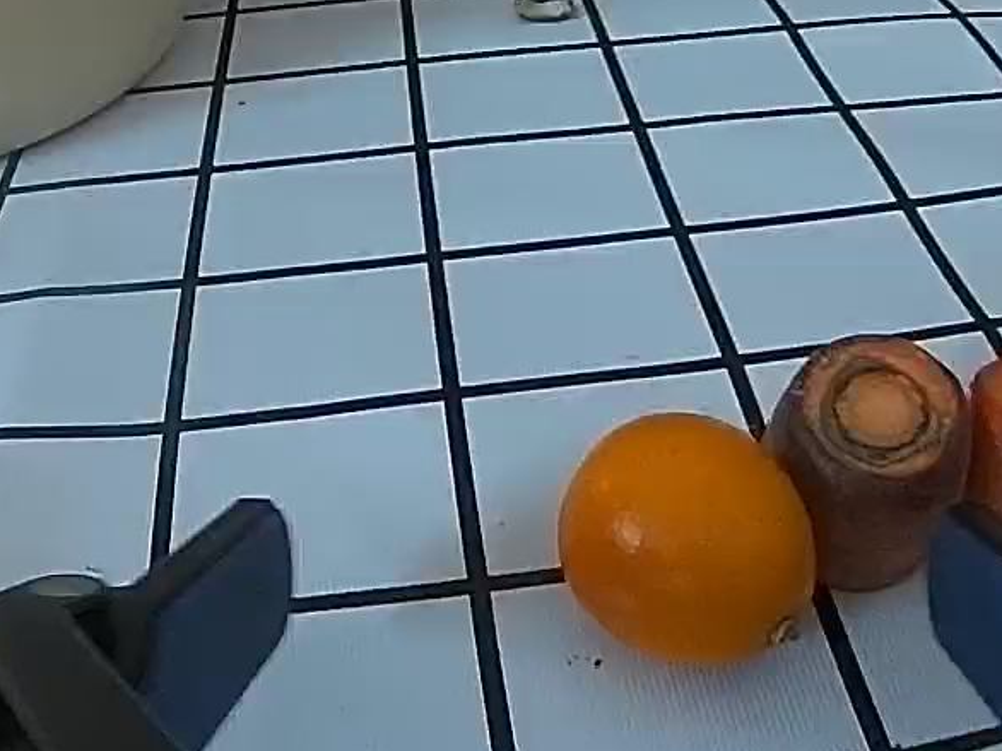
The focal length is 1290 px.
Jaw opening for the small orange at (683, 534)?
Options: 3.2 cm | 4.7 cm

3.2 cm

